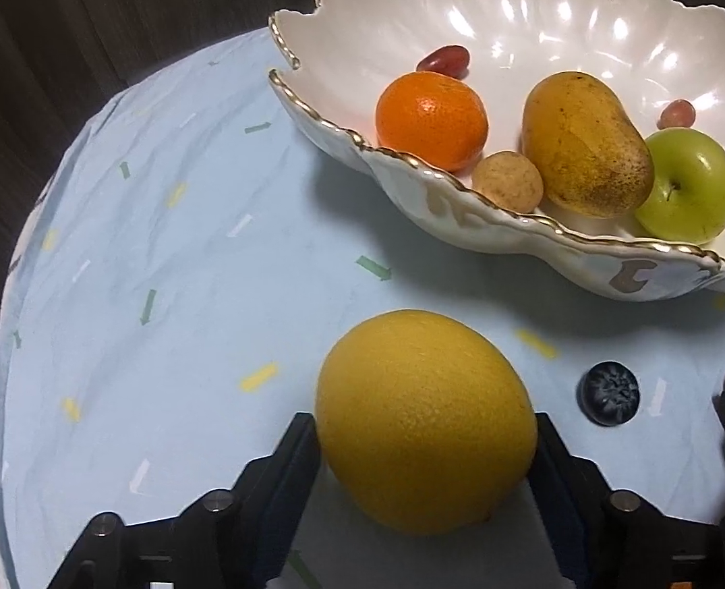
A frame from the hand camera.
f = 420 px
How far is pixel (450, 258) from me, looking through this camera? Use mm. Its depth is about 156mm.
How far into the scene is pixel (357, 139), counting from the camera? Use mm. It's 111mm away.
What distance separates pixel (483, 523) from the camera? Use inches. Close to 4.3in.
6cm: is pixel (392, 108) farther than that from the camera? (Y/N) Y.
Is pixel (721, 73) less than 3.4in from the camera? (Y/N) N.
